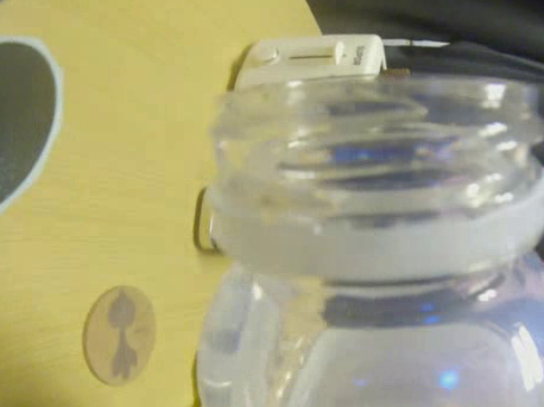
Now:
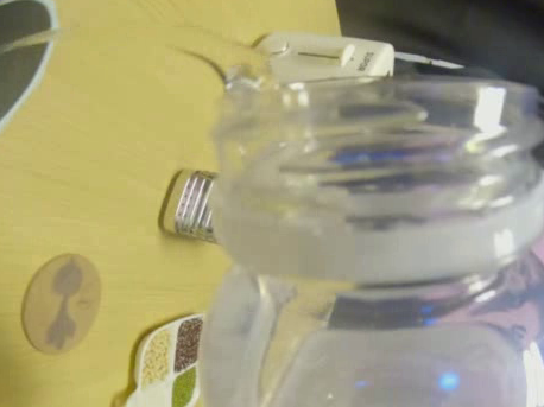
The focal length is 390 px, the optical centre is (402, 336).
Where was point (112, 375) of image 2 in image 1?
[178, 395]
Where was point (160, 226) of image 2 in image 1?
[197, 245]
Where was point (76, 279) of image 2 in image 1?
[129, 310]
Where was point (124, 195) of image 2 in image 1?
[156, 221]
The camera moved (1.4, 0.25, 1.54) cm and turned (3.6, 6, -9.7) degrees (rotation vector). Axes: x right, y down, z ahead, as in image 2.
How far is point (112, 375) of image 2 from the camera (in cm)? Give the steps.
Match in image 1: (178, 395)
Lens distortion: too large to triangulate
Depth ≈ 30.1 cm
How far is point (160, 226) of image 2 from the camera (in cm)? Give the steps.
Match in image 1: (197, 245)
Lens distortion: too large to triangulate
Depth ≈ 32.3 cm
